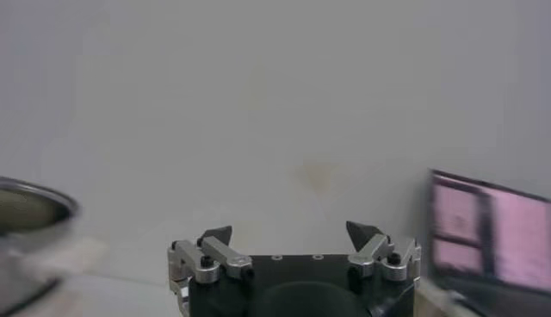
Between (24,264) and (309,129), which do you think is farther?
(309,129)

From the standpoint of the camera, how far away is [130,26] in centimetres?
63.0

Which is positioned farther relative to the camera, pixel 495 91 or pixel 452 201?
pixel 495 91

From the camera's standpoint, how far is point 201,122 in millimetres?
667

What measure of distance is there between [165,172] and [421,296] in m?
0.622

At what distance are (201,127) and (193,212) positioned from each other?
201mm

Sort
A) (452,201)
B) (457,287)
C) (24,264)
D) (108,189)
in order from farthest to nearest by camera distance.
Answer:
(452,201), (108,189), (457,287), (24,264)

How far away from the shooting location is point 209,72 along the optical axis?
66.4 cm

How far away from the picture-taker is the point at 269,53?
0.684 m

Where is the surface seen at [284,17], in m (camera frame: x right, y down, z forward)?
(0.017, -0.353, 0.683)

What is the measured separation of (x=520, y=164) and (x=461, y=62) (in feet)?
1.074

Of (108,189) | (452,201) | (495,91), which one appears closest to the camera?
(108,189)

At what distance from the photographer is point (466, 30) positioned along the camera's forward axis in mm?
760

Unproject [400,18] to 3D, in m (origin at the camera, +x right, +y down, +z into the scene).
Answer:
(0.320, -0.376, 0.730)

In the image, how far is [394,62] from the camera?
73.4 centimetres

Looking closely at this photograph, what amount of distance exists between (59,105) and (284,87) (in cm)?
50.0

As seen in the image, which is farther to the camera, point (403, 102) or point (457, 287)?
point (403, 102)

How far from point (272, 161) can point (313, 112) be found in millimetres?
160

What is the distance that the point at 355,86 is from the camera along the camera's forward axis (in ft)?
2.364

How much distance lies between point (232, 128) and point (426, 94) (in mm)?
518

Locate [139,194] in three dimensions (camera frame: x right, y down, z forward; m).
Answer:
(-0.318, 0.070, 0.648)

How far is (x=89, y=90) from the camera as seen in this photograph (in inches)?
24.32

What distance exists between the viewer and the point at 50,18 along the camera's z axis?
0.600 meters
